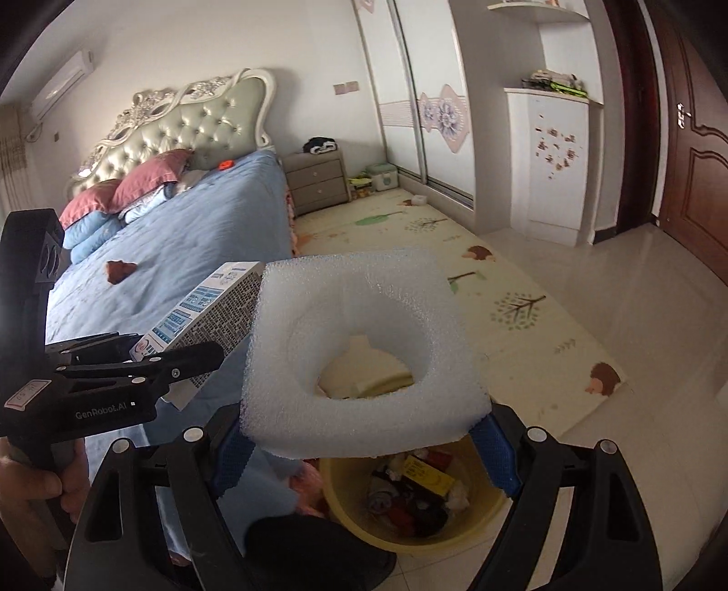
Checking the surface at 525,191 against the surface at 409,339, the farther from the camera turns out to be the surface at 525,191.
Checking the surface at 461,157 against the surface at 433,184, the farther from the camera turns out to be the surface at 433,184.
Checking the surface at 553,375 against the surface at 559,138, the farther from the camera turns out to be the surface at 559,138.
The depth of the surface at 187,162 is 1.534 m.
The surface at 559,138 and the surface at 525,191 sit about 0.332 m from each other.
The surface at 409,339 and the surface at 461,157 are 1.414 m apart.
